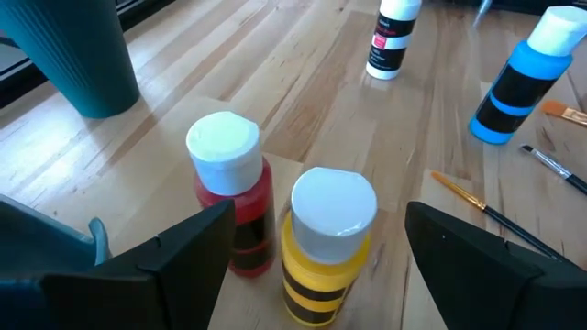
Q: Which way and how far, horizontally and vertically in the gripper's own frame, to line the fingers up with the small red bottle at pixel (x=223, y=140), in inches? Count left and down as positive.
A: +1.4, -1.1
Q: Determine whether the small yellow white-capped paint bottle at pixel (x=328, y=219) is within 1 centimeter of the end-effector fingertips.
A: no
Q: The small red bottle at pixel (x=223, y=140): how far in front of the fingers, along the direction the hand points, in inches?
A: 0.3
